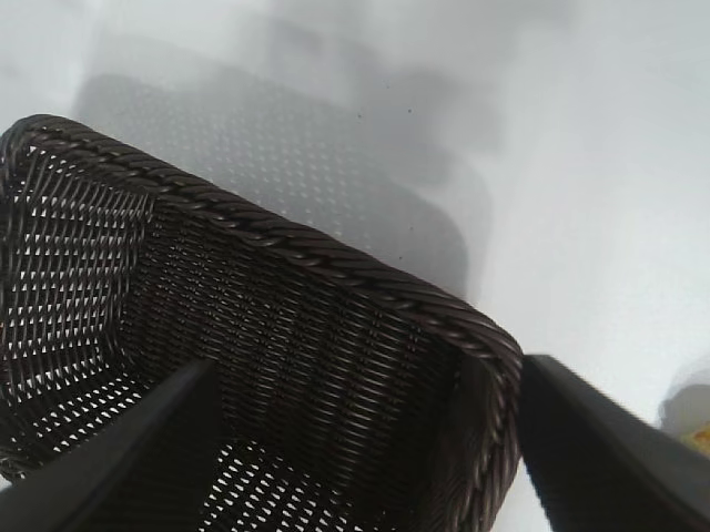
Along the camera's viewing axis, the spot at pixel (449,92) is 33.9 cm out.
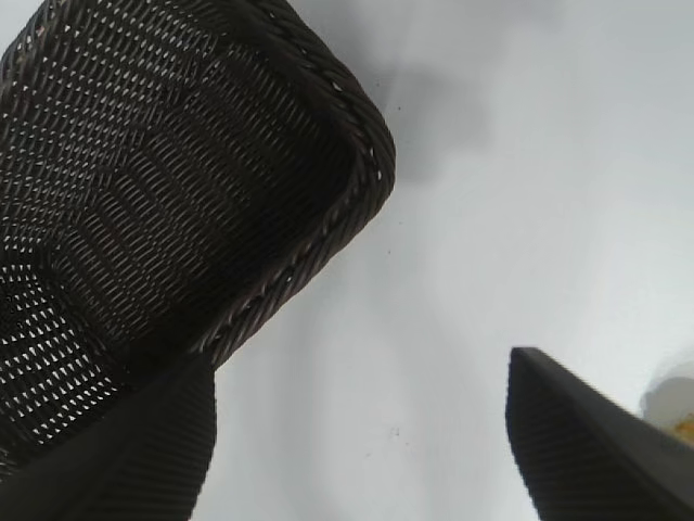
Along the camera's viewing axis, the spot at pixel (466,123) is 33.4 cm out.
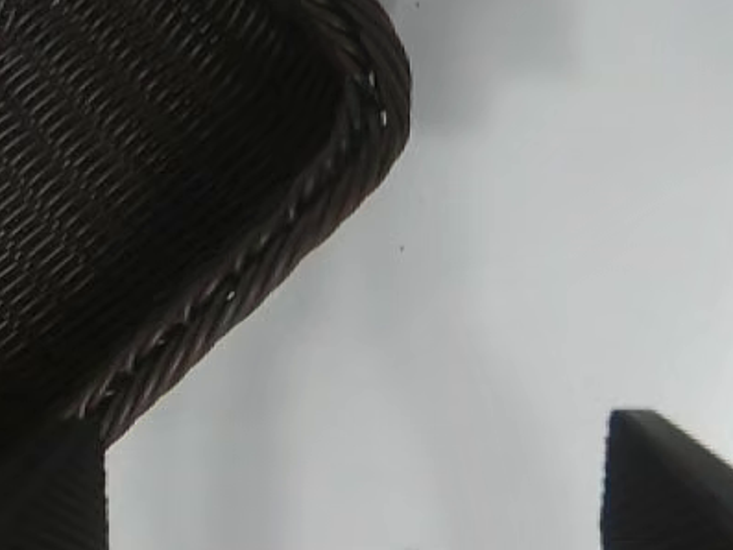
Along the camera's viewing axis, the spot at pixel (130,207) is 36.0 cm out.
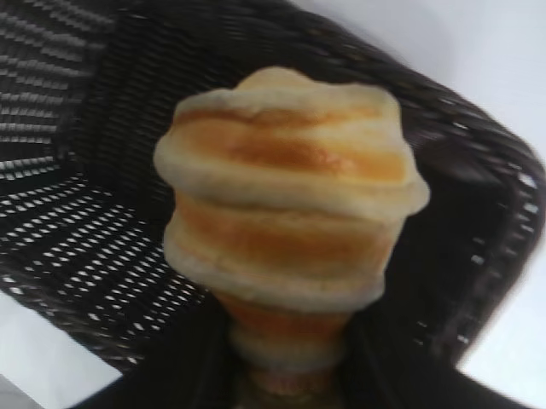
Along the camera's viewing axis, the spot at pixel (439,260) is 27.2 cm out.
